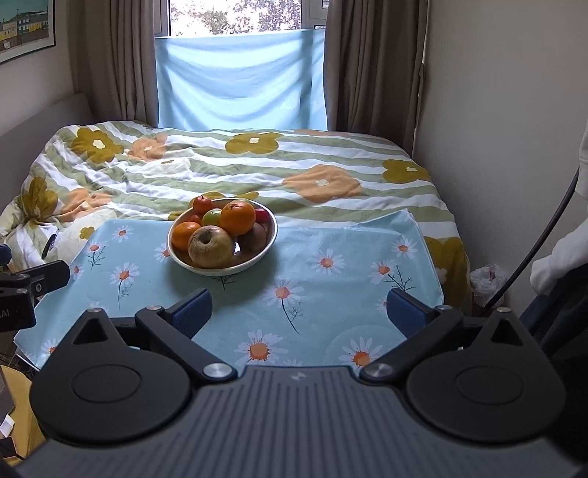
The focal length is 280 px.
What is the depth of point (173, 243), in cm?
43.8
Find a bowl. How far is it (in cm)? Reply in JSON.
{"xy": [178, 256], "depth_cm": 42.0}
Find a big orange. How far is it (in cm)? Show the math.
Location: (237, 216)
Edge pixels: (235, 236), (240, 200)
Apparent size = sqrt((240 - 235)^2 + (236 - 200)^2) = 36 px
Physical size: about 5.9 cm
Distance = focal length * physical size / apparent size = 280 * 5.9 / 36 = 45.9 cm
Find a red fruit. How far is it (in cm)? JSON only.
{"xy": [262, 216], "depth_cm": 49.5}
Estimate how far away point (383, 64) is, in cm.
127.2
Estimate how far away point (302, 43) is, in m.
1.376
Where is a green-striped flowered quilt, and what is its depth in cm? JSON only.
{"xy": [96, 173], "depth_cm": 103.1}
